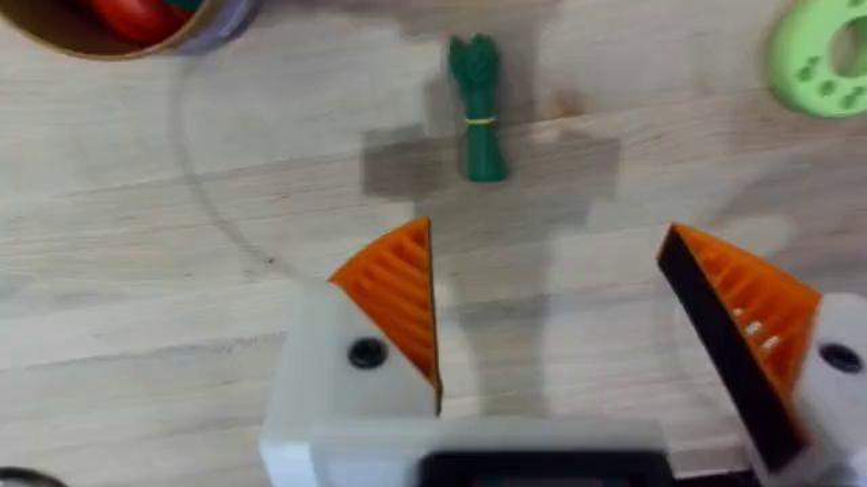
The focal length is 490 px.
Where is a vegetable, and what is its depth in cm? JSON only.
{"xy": [476, 110], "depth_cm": 33.9}
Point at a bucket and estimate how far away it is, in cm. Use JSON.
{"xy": [129, 20], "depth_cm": 29.9}
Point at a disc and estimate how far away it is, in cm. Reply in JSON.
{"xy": [820, 57], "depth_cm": 33.2}
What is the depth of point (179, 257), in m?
0.377
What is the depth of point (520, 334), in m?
0.399
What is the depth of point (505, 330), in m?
0.397
